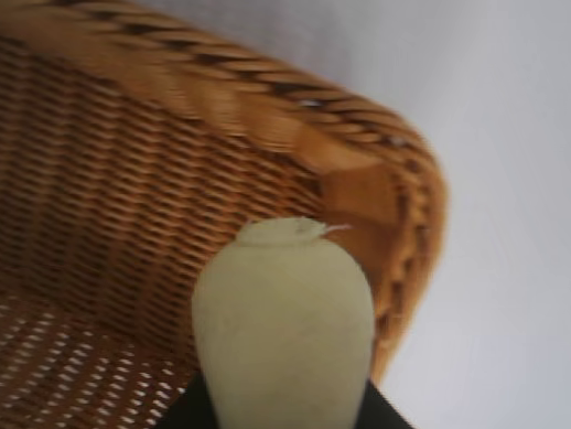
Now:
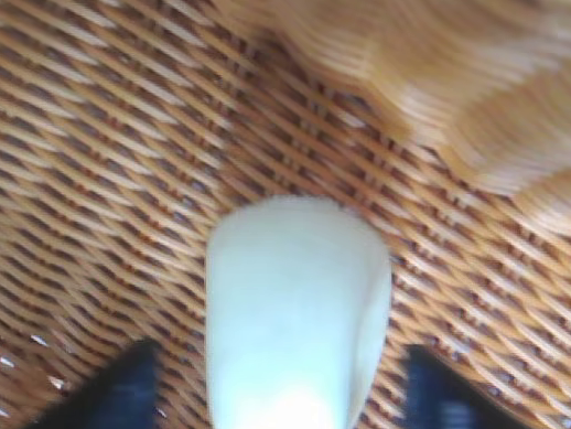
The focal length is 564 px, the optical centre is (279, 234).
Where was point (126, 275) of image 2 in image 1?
[20, 214]
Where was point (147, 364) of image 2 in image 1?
on the gripper
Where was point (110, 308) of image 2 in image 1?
[14, 235]
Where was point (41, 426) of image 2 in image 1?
on the gripper
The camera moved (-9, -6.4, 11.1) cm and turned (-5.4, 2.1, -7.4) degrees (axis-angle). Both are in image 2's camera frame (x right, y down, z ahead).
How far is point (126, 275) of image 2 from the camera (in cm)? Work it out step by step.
Same point in image 1: (20, 214)
Lens distortion: small
With the camera's turn undone = (20, 214) rotated by (5.4, -2.1, 7.4) degrees = (0, 124)
Parallax in y = 124 - 275 = -151 px
Pixels from centre = 124 - 234 = -110 px
Depth = (focal length * move down - pixels from centre * move ahead) / parallax = (564 * (-6.4) - (-110) * 11.1) / (-151) = (-3609.6 - (-1221)) / (-151) = -2388.6 / (-151) = 15.8 cm
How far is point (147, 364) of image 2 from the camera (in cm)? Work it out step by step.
Same point in image 1: it moves with the camera, so can't triangulate
Depth by eye ≈ 11.4 cm
